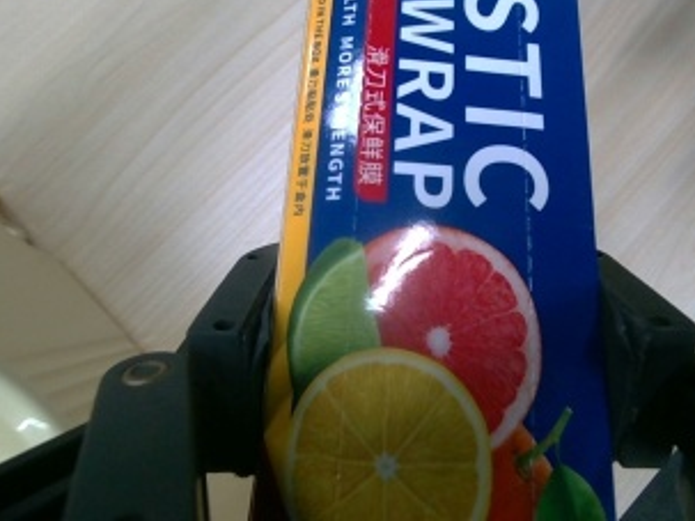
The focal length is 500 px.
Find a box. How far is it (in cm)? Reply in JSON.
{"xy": [436, 409], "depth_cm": 7.6}
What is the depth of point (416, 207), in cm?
8.7
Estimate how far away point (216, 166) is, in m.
0.302
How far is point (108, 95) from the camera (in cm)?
30.0
